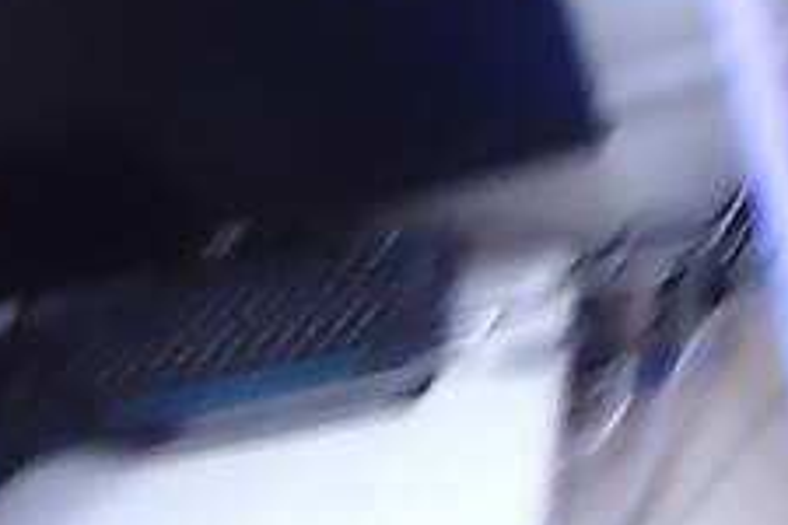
How long is the keyboard at (281, 334), as best you can tell? Use mm. Answer: 258
What's the camera depth reading for the keyboard at (281, 334)? Use mm. Answer: 1032
